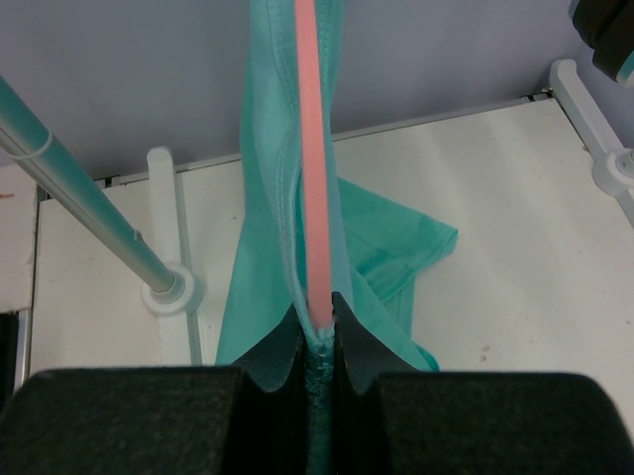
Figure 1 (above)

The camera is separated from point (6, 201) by 18 inches.
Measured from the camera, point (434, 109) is 22 inches away.
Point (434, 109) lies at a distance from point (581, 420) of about 23 inches.
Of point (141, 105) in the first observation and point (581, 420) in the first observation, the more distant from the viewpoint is point (141, 105) in the first observation.
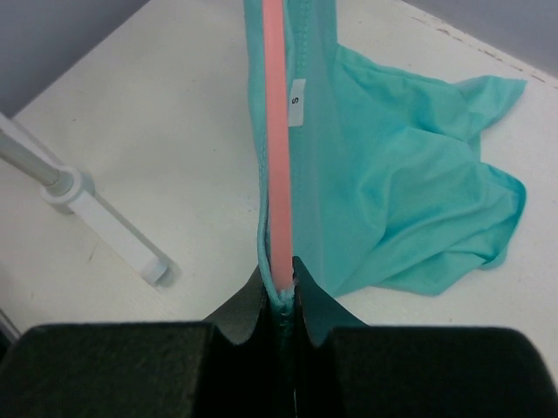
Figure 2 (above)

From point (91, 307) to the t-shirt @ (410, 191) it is 16 inches.
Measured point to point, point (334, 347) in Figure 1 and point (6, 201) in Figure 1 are 21 inches apart.
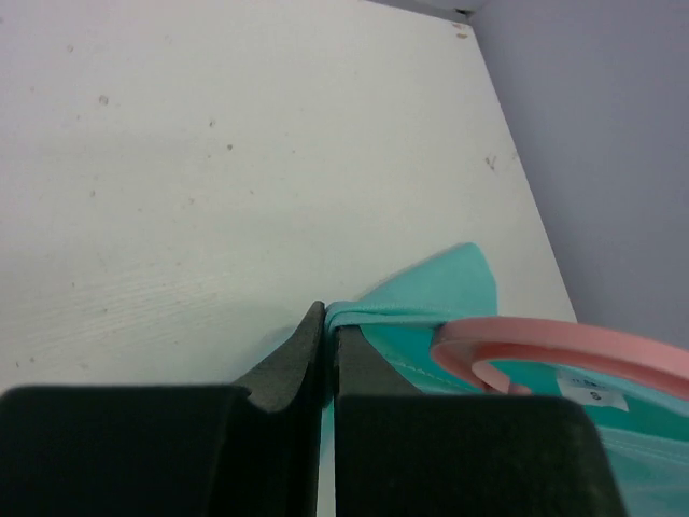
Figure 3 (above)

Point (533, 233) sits 28 inches from the camera.
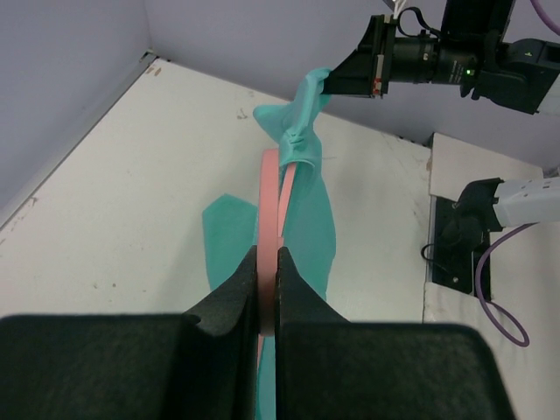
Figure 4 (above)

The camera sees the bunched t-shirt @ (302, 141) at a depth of 10 inches.
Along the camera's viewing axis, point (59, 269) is 21 inches out.
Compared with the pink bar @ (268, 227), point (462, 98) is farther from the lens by 25 inches.
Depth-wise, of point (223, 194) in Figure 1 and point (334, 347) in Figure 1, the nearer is point (334, 347) in Figure 1.
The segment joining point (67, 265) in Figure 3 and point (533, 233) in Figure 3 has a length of 26 inches.
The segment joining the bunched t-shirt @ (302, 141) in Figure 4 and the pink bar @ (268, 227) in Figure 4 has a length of 6 inches.
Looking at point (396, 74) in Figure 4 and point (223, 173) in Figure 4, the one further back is point (223, 173) in Figure 4.
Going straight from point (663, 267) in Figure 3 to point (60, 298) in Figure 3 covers 31 inches.
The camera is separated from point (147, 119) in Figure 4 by 28 inches.
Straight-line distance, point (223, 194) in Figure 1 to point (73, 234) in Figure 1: 7 inches.
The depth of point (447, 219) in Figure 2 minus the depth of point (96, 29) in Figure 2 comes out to -7 inches.
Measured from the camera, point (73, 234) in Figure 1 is 18 inches away.
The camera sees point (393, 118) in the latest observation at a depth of 33 inches.
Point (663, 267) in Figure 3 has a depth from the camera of 26 inches.
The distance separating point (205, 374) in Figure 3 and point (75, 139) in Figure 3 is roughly 8 inches.
